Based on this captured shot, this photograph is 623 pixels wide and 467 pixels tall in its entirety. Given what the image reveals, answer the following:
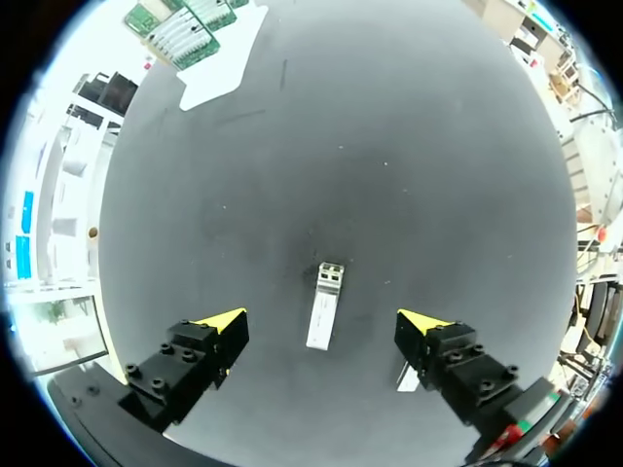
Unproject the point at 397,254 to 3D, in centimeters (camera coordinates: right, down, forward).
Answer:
(4.7, 1.0, 11.9)

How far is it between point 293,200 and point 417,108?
118mm

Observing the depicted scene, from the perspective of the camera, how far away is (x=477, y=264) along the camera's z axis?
109 mm

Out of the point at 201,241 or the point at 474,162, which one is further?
the point at 201,241

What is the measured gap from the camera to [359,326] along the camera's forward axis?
0.392 feet

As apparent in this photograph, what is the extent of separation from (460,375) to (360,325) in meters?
0.079

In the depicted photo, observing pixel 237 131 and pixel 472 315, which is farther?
pixel 237 131

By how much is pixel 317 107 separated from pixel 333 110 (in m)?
0.013

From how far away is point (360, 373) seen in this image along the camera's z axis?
117mm

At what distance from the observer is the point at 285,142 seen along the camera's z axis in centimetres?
13.5

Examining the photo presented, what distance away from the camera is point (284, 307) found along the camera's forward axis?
0.128m

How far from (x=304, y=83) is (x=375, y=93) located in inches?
2.36

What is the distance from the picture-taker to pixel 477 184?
11.1 cm

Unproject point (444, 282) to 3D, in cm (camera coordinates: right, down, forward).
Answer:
(7.9, 2.9, 11.3)

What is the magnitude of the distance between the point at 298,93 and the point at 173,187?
0.139 m

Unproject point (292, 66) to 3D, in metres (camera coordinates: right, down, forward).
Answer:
(-0.026, -0.159, 0.139)

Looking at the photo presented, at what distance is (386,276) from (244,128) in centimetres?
15.3

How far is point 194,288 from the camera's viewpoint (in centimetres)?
14.1

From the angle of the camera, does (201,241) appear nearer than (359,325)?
No

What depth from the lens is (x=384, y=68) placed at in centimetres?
12.6

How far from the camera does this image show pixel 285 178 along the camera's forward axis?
13.3cm
